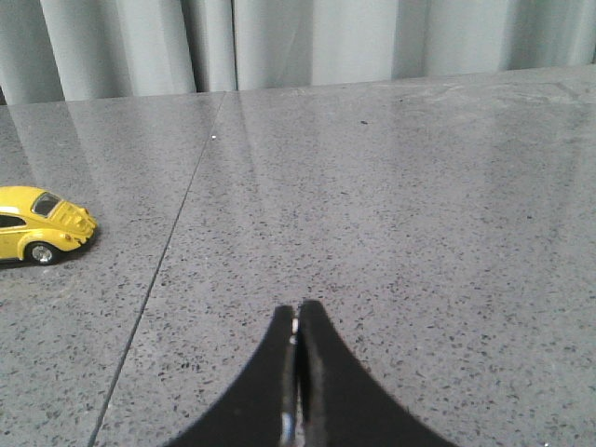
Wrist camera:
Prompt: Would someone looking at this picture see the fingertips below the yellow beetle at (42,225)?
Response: Yes.

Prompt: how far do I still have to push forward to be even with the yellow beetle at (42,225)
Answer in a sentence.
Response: The forward offset of the yellow beetle at (42,225) from the gripper's fingertips along the gripper's pointing direction is 0.160 meters.

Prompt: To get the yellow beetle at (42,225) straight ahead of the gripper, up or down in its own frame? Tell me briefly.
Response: It's down in the gripper's frame.

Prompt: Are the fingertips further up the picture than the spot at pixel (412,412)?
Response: Yes.

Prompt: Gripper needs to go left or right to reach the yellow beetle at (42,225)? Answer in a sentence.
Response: The side of the gripper that the yellow beetle at (42,225) is on is the left.

